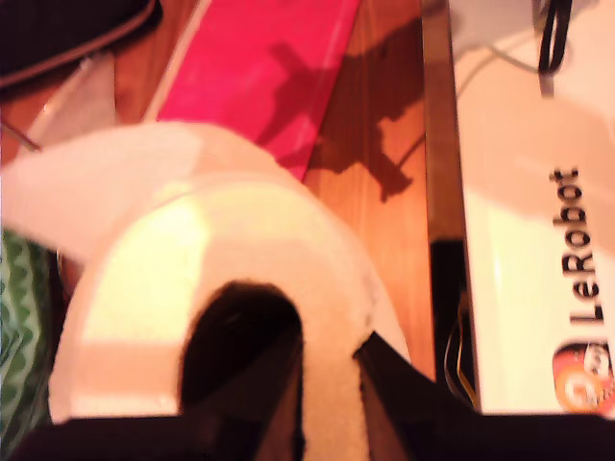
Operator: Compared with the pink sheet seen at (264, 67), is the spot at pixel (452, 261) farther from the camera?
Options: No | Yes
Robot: No
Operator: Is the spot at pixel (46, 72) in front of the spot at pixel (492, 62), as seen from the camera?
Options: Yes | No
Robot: No
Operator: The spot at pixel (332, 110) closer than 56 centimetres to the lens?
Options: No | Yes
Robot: Yes
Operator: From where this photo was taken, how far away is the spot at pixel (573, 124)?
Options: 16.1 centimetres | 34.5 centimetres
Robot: 34.5 centimetres
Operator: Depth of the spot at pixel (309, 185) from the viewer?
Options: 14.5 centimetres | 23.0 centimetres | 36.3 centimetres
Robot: 36.3 centimetres
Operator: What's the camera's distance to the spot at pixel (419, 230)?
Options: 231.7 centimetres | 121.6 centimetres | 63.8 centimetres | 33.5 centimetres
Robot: 33.5 centimetres
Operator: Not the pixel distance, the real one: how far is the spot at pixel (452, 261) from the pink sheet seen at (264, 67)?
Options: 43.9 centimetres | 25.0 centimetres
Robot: 25.0 centimetres
